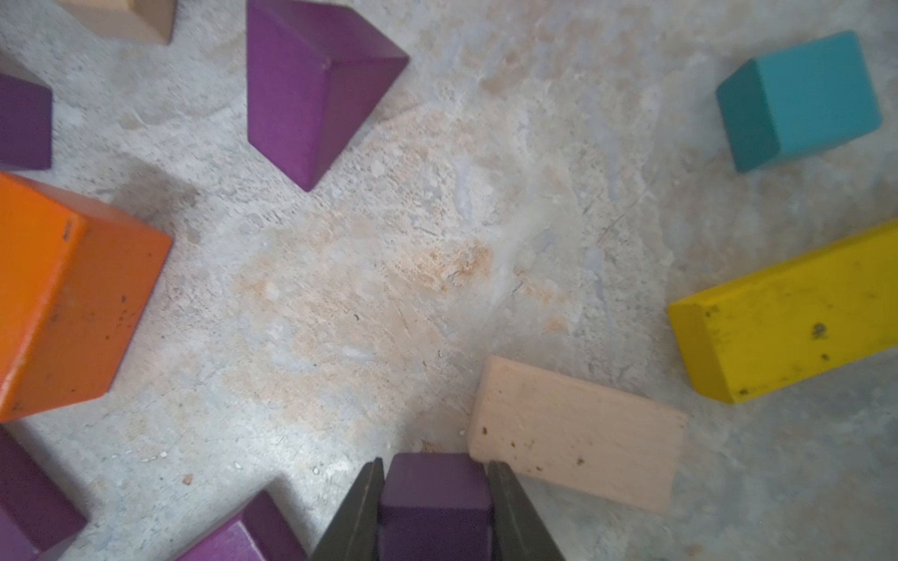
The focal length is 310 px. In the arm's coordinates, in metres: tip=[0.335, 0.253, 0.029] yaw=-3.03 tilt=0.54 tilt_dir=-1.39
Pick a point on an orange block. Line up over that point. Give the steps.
Orange block: at (82, 258)
Going straight down, the gripper lands at: (441, 468)
Error right in the image ≈ -0.099 m
Error up in the image ≈ 0.057 m
Image right, in the arm's axes = (cos(yaw), sin(yaw)) = (cos(-3.03), sin(-3.03)) = (-0.994, -0.111)
Image up, in the arm's axes = (-sin(yaw), cos(yaw)) = (0.111, -0.994)
Move = error right × image right + error up × image up = -0.099 × (-0.994, -0.111) + 0.057 × (0.111, -0.994) = (0.105, -0.046) m
Target = tip + move = (0.335, 0.253) + (0.105, -0.046) = (0.440, 0.207) m
Distance to move = √(0.105² + (-0.046)²) = 0.115 m
Lined up to begin with (within 0.02 m)? 0.115 ≥ 0.02, so no
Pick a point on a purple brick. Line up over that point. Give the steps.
Purple brick: at (325, 65)
Going straight down, the gripper lands at: (441, 468)
Error right in the image ≈ -0.030 m
Error up in the image ≈ 0.105 m
Image right, in the arm's axes = (cos(yaw), sin(yaw)) = (cos(-3.03), sin(-3.03)) = (-0.994, -0.111)
Image up, in the arm's axes = (-sin(yaw), cos(yaw)) = (0.111, -0.994)
Move = error right × image right + error up × image up = -0.030 × (-0.994, -0.111) + 0.105 × (0.111, -0.994) = (0.041, -0.101) m
Target = tip + move = (0.335, 0.253) + (0.041, -0.101) = (0.376, 0.152) m
Distance to move = √(0.041² + (-0.101)²) = 0.109 m
Lined up to begin with (within 0.02 m)? 0.109 ≥ 0.02, so no
